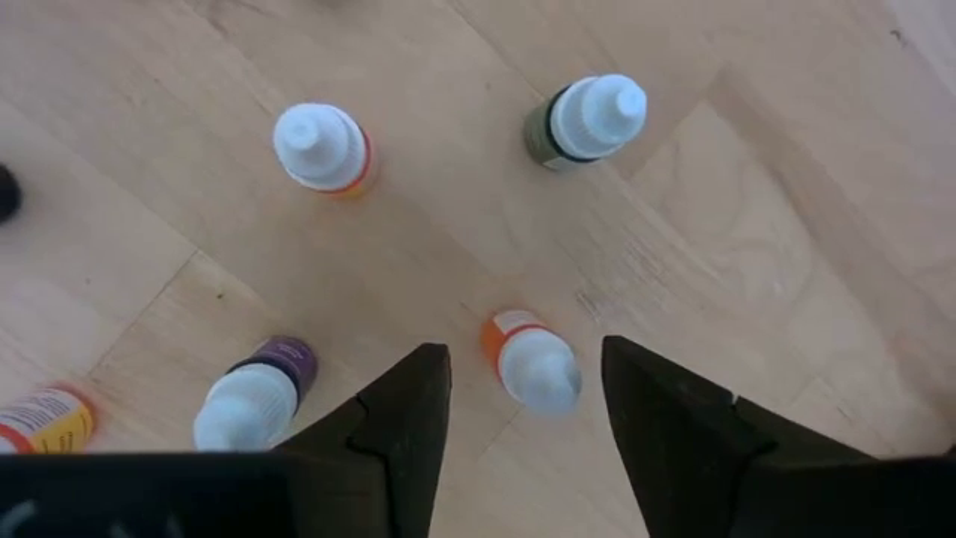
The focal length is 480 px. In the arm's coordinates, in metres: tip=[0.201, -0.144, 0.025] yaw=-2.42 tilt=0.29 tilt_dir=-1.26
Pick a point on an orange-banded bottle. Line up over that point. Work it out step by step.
Orange-banded bottle: pixel (532, 359)
Going straight down, the gripper lands at: (526, 354)
Gap right in the picture ≈ 0.000 m
Gap up in the picture ≈ 0.000 m
Picture right, in the arm's axes = (cos(yaw), sin(yaw)) = (cos(-2.42), sin(-2.42)) = (-0.751, -0.661)
Picture up, in the arm's axes = (-sin(yaw), cos(yaw)) = (0.661, -0.751)
Move = gap right × picture right + gap up × picture up = 0.000 × (-0.751, -0.661) + 0.000 × (0.661, -0.751) = (0.000, 0.000) m
New position = tip + move = (0.201, -0.144) + (0.000, 0.000) = (0.201, -0.144) m
Distance to move = √(0.000² + 0.000²) = 0.000 m
Already lined up (within 0.02 m)? 0.000 < 0.02, so yes
